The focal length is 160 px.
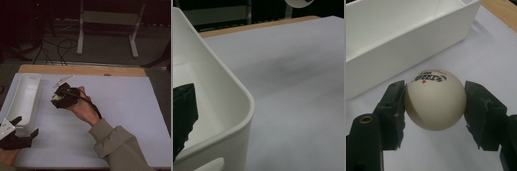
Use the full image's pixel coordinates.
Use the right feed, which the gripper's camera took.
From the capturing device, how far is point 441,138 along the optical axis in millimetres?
232

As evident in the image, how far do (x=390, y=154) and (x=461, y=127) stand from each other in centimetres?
11.2

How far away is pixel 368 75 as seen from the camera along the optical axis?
21.8 cm

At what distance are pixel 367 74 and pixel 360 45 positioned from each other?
0.097 metres

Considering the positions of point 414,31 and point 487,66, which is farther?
point 487,66

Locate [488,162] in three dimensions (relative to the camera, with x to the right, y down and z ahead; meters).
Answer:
(0.080, 0.107, 0.223)

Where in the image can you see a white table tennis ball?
[434, 99]

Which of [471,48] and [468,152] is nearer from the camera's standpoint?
[468,152]

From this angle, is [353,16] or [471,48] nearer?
[353,16]

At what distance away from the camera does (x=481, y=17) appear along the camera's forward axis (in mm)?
353

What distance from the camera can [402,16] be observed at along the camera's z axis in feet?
0.960

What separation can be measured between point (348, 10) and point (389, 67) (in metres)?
0.102

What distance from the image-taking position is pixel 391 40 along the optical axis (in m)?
0.188

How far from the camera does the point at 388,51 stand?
20.1 centimetres

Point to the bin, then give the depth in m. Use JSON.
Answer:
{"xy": [386, 53], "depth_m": 0.202}

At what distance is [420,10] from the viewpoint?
30.8 centimetres

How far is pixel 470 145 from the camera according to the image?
0.231 metres

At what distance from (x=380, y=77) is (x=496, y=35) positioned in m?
0.250

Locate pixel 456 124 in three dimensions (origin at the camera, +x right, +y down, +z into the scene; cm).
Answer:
(3.8, 6.0, 24.3)
